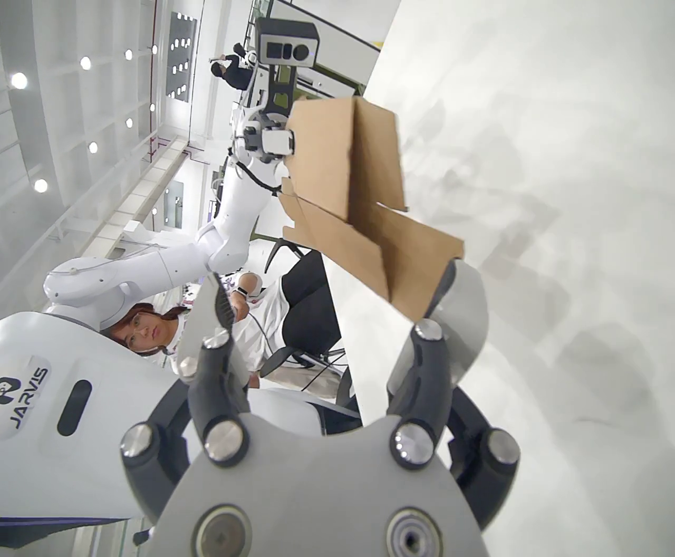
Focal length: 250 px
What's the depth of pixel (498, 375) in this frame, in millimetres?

213 millimetres

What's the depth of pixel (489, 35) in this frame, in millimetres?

257 millimetres

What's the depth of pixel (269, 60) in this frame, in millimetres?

268 millimetres

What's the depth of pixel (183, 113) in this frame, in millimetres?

6118 millimetres

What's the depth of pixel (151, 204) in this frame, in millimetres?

5728 millimetres

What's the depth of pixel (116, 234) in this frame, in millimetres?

5132 millimetres

